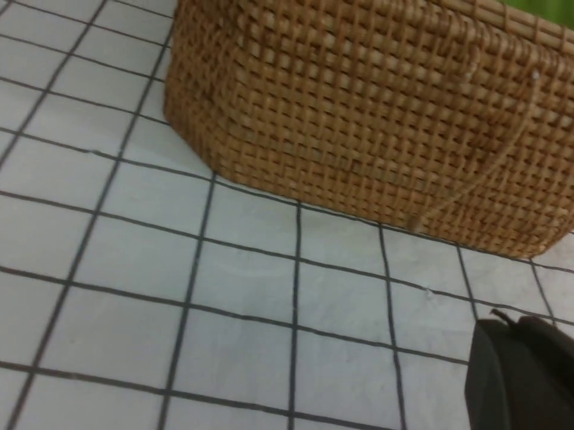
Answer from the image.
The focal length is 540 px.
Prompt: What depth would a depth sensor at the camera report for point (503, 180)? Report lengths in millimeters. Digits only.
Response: 259

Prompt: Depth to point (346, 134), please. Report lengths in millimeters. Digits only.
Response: 255

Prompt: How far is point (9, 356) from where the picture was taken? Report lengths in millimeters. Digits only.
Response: 195

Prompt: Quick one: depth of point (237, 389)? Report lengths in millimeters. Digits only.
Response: 211

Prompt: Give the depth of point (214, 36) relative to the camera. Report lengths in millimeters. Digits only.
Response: 250

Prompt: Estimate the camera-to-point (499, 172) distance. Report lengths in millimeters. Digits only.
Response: 255

